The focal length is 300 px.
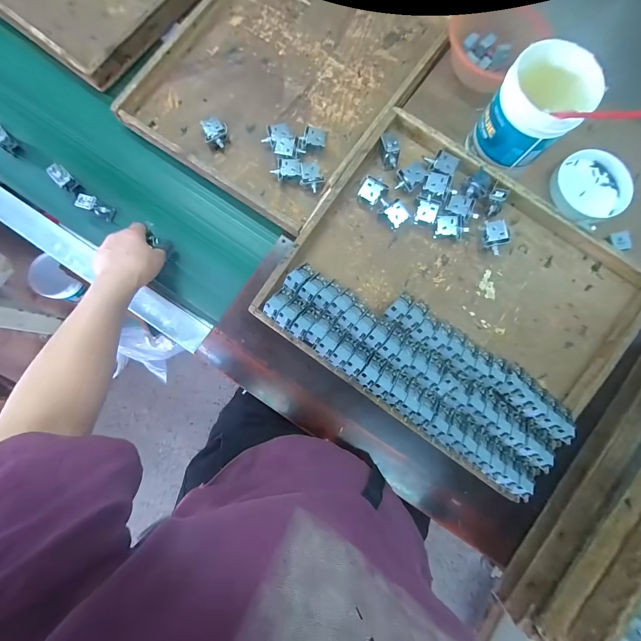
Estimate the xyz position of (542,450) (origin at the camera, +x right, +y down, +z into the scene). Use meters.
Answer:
(0.316, 0.184, 0.429)

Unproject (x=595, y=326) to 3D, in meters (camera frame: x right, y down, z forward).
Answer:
(0.433, 0.008, 0.476)

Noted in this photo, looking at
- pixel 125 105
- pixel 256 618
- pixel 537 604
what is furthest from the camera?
pixel 125 105

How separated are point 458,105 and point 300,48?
305mm

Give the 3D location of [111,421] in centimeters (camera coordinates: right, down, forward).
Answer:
(-76.0, 36.7, 110.5)

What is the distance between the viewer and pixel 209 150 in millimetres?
534

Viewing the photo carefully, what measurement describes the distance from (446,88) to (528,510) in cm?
77.0

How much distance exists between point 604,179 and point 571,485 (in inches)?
20.00

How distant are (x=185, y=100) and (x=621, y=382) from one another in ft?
2.952

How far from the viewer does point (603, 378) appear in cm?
44.6

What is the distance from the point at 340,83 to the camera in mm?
549

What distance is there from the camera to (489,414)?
427 mm

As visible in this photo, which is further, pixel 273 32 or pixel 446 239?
pixel 273 32

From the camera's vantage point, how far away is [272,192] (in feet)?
1.736

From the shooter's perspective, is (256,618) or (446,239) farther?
(446,239)

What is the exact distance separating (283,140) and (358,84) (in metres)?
0.181

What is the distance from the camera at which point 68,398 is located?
0.312 metres

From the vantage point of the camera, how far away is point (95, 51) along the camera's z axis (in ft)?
1.736

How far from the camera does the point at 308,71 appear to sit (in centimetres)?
55.2

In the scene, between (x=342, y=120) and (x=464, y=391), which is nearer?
(x=464, y=391)

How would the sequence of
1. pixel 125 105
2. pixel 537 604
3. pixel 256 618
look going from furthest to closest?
pixel 125 105, pixel 537 604, pixel 256 618

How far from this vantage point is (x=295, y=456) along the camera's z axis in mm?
393

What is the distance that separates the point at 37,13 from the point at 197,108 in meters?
0.318
